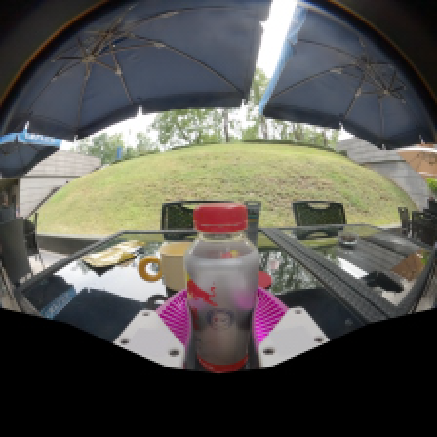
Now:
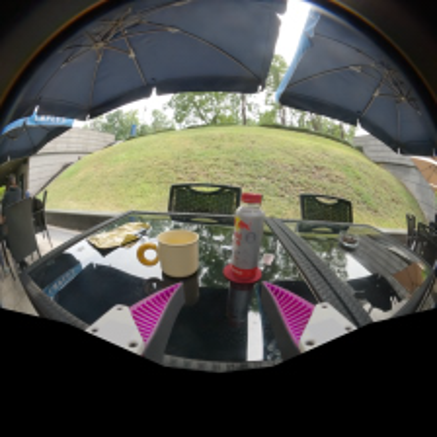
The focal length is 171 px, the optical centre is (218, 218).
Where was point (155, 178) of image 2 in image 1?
[143, 201]
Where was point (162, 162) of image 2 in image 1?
[150, 185]
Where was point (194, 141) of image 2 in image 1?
[179, 162]
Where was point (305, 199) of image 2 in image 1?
[297, 207]
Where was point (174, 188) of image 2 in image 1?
[166, 206]
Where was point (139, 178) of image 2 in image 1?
[127, 201]
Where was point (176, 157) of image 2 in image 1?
[163, 178]
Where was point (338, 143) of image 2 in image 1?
[322, 151]
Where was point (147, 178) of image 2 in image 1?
[135, 201]
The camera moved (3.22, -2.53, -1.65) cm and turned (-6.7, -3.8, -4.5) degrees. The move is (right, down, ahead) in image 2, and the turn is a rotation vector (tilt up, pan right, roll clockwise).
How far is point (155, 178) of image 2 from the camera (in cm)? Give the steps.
In image 1: (143, 201)
Lens distortion: too large to triangulate
Estimated depth ≈ 364.1 cm
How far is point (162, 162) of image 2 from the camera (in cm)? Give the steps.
In image 1: (150, 185)
Lens distortion: too large to triangulate
Estimated depth ≈ 388.8 cm
